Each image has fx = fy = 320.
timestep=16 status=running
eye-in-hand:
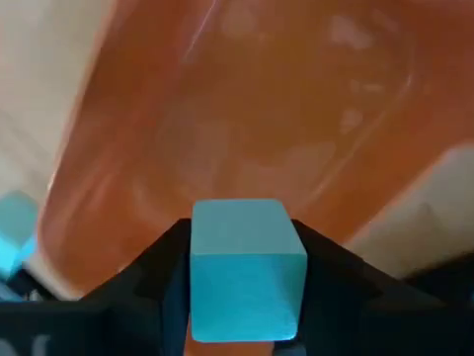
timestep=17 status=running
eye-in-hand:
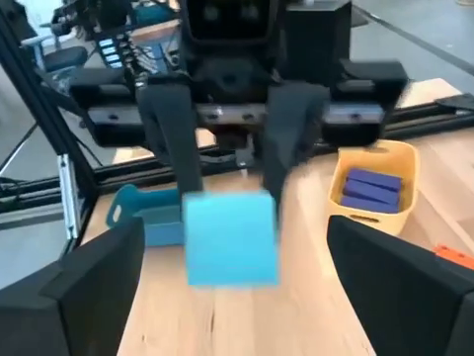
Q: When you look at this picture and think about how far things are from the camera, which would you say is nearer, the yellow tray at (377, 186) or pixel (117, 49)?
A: The yellow tray at (377, 186).
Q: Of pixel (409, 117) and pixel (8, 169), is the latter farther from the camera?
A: Yes.
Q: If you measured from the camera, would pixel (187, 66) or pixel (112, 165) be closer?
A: Pixel (187, 66).
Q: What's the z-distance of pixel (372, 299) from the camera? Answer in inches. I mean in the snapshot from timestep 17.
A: 3.4 in.
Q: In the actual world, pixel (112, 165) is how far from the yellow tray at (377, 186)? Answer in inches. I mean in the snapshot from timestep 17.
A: 19.7 in.
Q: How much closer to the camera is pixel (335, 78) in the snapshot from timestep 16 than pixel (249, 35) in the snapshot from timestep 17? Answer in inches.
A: 1.7 in.
